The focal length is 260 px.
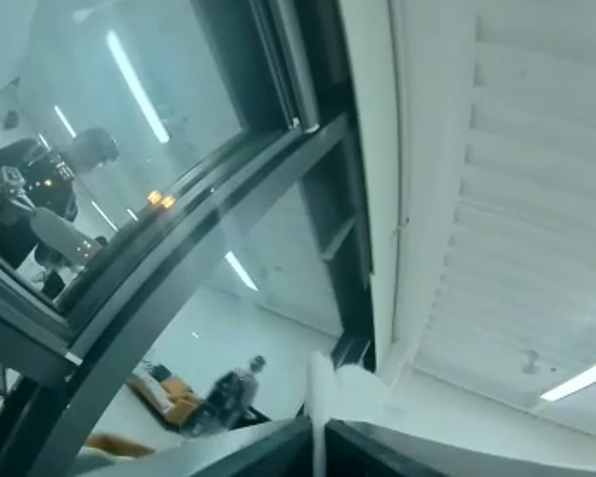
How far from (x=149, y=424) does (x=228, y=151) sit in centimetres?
433.7

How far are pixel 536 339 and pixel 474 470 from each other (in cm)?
315.5

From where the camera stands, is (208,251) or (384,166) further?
(384,166)

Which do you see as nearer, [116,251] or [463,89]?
[116,251]

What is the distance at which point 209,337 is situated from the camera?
485.5cm

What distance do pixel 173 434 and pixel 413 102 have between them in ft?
15.315

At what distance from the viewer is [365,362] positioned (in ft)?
7.541

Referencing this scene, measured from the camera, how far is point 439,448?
63 millimetres

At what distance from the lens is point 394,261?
6.212ft

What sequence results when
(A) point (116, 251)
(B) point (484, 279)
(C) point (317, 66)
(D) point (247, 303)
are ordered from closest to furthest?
(A) point (116, 251) → (C) point (317, 66) → (B) point (484, 279) → (D) point (247, 303)

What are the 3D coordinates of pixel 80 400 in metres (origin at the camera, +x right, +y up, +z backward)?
(-0.384, -0.255, -0.321)

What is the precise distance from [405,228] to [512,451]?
11.521 feet

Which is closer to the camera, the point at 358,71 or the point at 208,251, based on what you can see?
the point at 208,251

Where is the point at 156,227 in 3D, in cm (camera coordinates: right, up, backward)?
(-28.5, 3.0, -50.3)

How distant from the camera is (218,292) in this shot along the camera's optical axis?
569.6 cm

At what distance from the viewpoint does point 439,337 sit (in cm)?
287.5

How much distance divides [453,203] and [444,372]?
2.803 meters

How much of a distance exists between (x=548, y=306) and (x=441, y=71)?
6.960ft

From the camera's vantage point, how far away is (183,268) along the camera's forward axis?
0.490 meters

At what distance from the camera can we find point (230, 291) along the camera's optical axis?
5621mm

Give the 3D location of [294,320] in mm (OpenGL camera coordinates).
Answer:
(-74, -1561, -4810)

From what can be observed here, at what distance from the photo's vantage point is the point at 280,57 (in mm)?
622

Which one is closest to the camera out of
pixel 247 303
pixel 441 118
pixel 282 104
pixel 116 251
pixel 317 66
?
pixel 116 251
